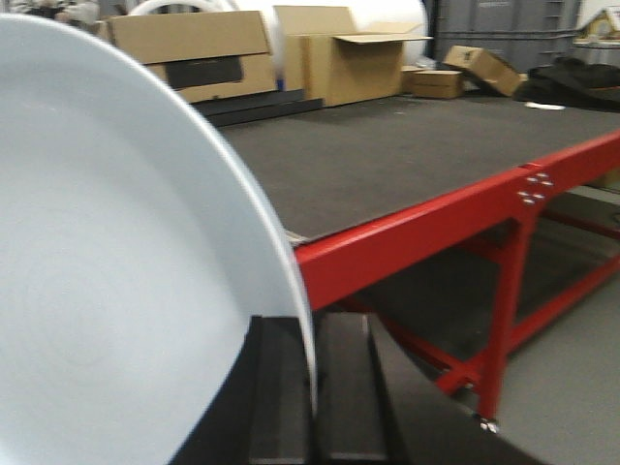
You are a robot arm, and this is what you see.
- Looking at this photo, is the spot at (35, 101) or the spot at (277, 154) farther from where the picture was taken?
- The spot at (277, 154)
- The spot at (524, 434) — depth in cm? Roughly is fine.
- 182 cm
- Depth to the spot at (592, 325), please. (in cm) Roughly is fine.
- 246 cm
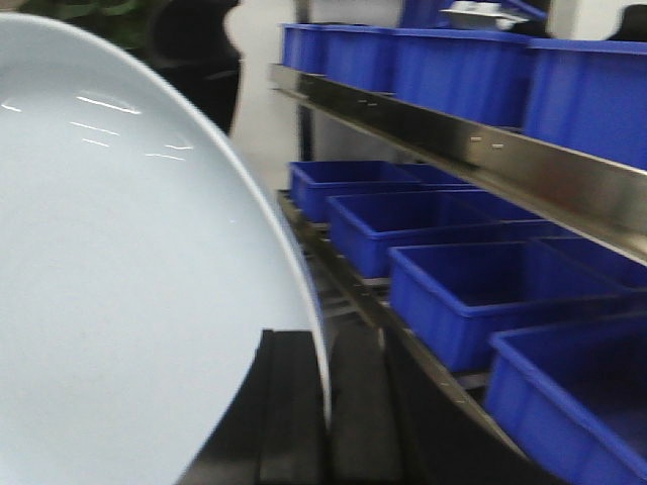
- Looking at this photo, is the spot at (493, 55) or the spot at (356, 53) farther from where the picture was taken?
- The spot at (356, 53)
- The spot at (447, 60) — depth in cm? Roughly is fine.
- 105 cm
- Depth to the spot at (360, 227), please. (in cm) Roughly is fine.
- 160 cm
